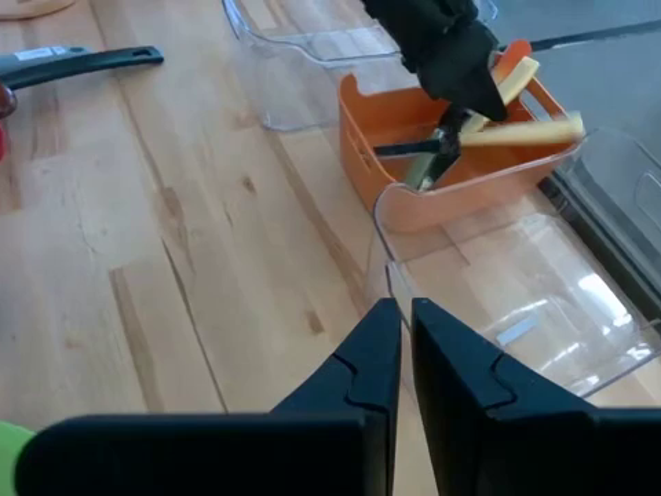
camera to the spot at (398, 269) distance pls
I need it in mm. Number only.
385
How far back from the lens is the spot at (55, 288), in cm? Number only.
34.6
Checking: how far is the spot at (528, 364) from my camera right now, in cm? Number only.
35.2
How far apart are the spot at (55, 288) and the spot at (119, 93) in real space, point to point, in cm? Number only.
21.3
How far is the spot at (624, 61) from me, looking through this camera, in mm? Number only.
2161
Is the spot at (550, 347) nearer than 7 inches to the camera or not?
no
